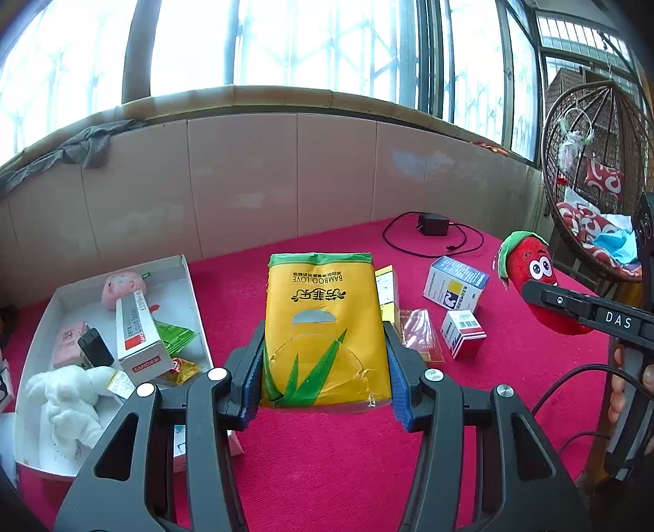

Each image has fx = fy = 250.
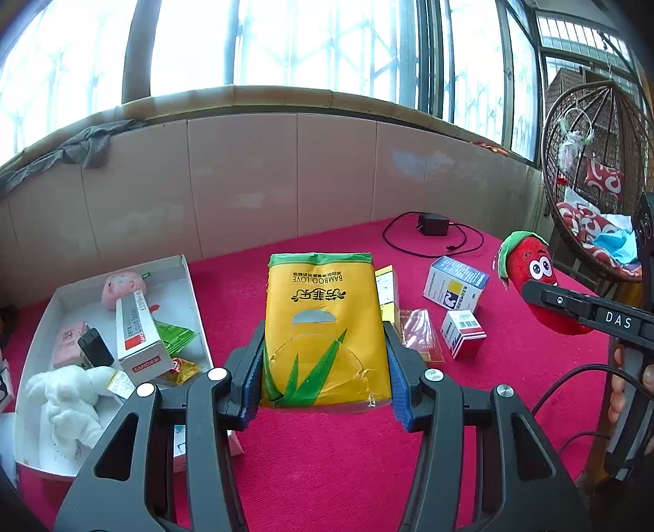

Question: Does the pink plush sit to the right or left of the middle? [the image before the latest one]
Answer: Left.

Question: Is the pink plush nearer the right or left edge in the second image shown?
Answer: Left.

